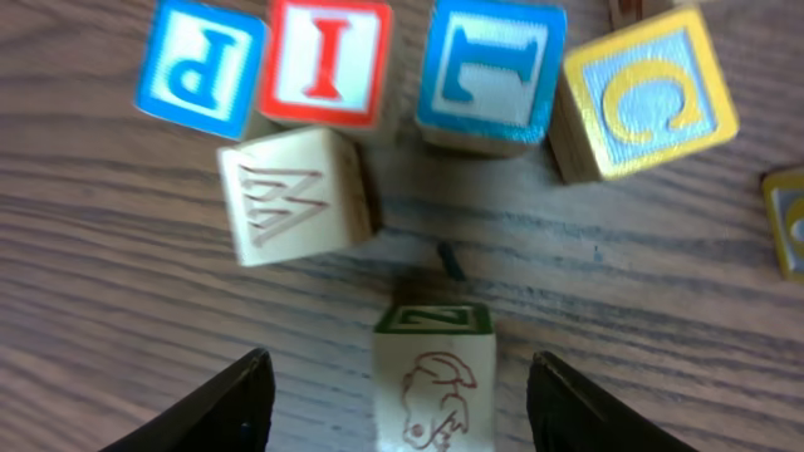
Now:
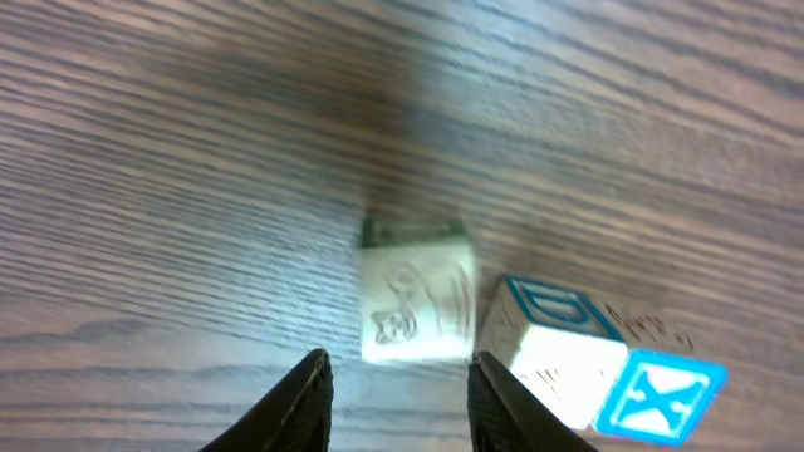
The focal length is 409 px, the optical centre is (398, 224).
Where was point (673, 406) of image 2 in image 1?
out of view
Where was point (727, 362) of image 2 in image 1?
out of view
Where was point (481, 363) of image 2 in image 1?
on the gripper
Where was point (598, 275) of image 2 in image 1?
out of view
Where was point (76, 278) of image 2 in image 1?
out of view
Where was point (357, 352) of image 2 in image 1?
out of view
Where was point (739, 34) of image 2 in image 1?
out of view
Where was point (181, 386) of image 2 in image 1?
out of view
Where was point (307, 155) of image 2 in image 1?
out of view
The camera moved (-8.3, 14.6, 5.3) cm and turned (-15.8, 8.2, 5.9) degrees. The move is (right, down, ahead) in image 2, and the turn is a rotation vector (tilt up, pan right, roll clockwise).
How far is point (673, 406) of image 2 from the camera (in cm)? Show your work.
Match in image 1: out of view, so can't triangulate
Estimated depth ≈ 11.6 cm
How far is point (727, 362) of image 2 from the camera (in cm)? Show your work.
Match in image 1: out of view, so can't triangulate
Estimated depth ≈ 14.8 cm
